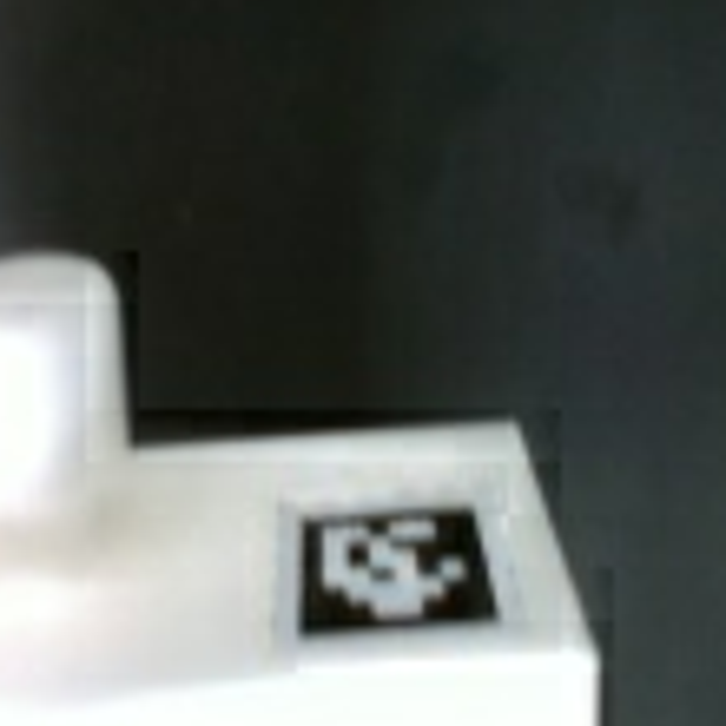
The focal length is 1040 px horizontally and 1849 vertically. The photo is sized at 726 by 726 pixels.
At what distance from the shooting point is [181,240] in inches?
7.24

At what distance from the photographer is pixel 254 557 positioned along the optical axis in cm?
11.4

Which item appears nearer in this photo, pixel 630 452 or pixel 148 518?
pixel 148 518

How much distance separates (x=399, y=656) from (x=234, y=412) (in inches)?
3.74

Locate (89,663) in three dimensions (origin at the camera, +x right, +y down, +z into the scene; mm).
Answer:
(-27, 17, 101)

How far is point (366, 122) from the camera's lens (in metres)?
0.182

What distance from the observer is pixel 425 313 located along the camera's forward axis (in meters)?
0.187

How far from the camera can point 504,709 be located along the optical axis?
9.8 centimetres

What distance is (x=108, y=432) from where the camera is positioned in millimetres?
117

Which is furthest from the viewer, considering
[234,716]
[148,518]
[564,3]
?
[564,3]

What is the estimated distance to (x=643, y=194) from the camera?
0.605 ft

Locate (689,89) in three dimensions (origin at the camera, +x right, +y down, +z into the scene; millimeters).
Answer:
(56, -27, 182)

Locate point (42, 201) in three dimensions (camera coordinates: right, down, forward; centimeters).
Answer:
(-5.6, -1.6, 18.2)

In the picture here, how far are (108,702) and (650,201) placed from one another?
0.394 ft

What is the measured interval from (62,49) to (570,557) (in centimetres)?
10.4

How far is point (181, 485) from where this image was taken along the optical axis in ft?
0.414

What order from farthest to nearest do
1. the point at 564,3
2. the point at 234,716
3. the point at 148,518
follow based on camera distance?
the point at 564,3, the point at 148,518, the point at 234,716

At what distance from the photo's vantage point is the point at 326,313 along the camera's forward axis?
18.6cm

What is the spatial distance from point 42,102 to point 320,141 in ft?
0.156

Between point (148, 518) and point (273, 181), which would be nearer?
point (148, 518)

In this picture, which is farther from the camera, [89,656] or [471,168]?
[471,168]

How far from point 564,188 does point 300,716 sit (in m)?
0.103
